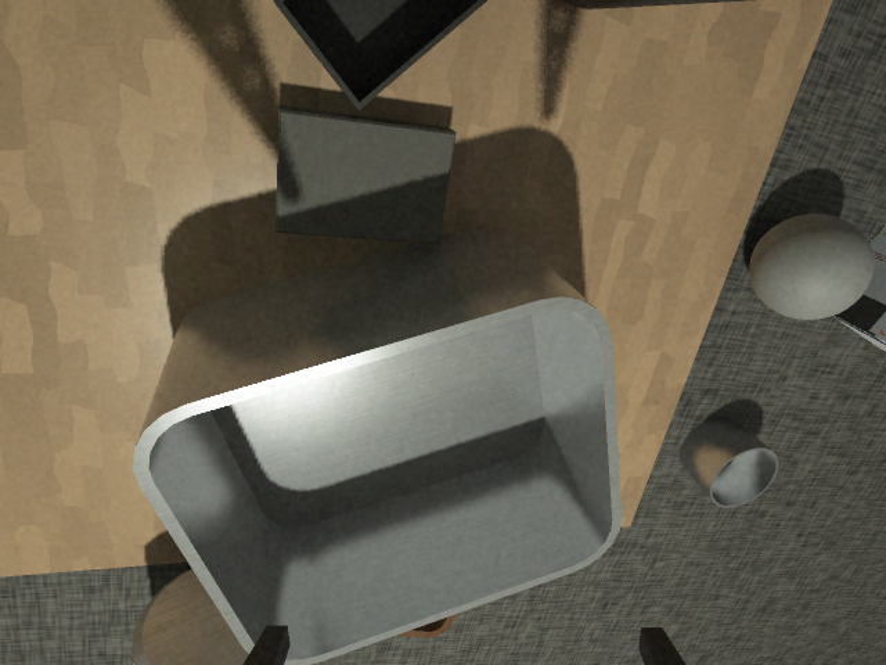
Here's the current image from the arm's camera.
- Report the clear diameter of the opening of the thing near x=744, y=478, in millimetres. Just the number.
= 35
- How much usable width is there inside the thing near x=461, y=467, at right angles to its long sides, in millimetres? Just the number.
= 110
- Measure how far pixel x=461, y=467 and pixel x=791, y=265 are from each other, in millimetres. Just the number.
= 159
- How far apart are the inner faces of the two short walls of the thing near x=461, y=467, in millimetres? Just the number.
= 131
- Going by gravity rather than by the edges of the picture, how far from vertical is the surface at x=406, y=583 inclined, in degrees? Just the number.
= 0
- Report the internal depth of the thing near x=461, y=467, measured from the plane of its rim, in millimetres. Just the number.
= 63
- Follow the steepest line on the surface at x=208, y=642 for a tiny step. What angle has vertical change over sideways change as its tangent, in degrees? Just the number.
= 90
